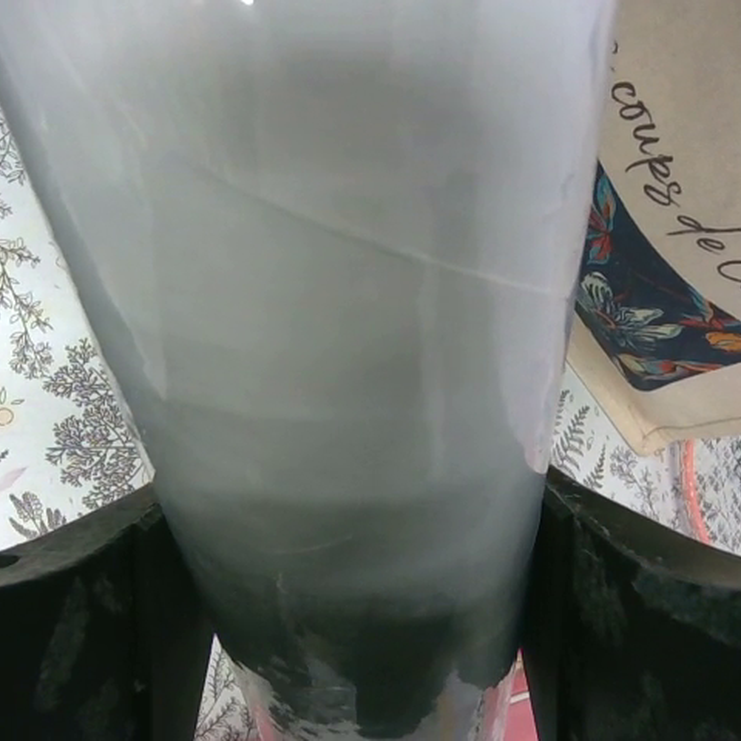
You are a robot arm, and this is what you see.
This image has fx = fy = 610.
(1) I'd like the distance from the camera to the beige tote bag @ (713, 331).
Solution: Around 11.3in.
(2) Side offset from my fingertips to the beige tote bag @ (713, 331)?
Solution: 6.6in right, more or less.
